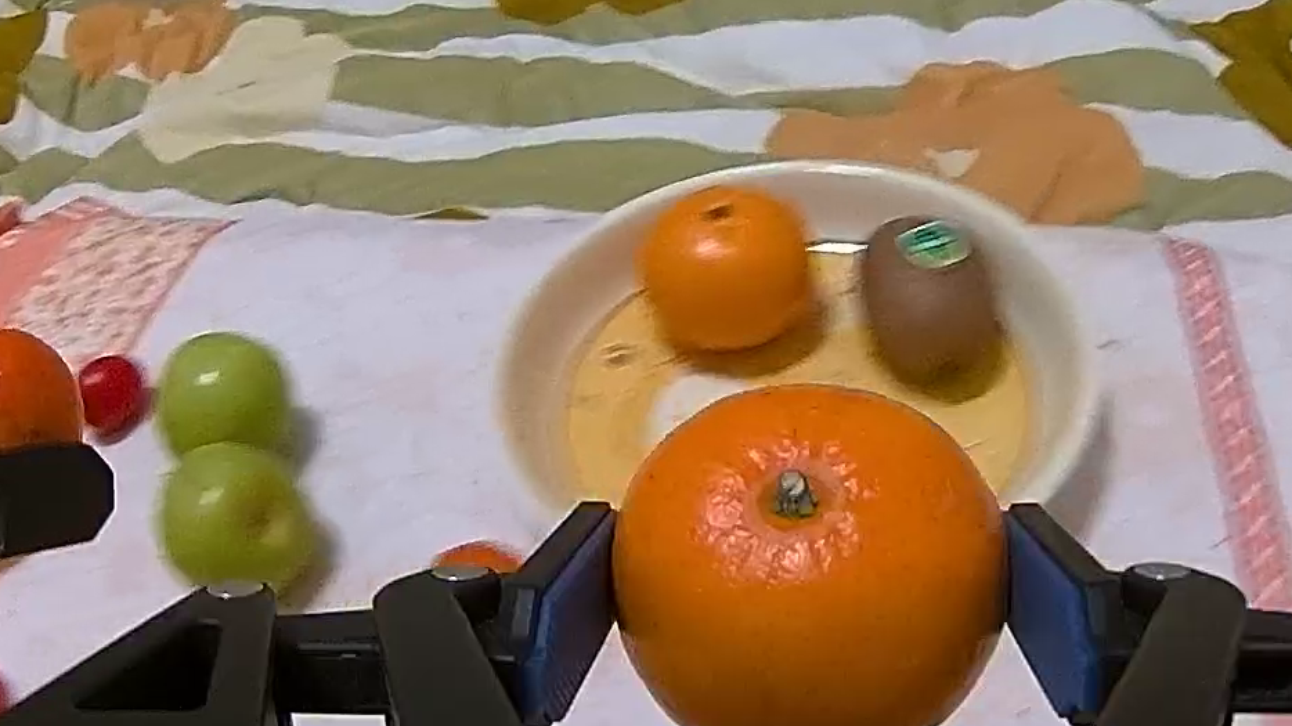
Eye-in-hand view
Would tapping the kiwi from the right move it closer to the middle of the image? Answer: yes
Would the kiwi take up more of the picture if it were relocated to the large orange at column 809, row 573's position? Answer: yes
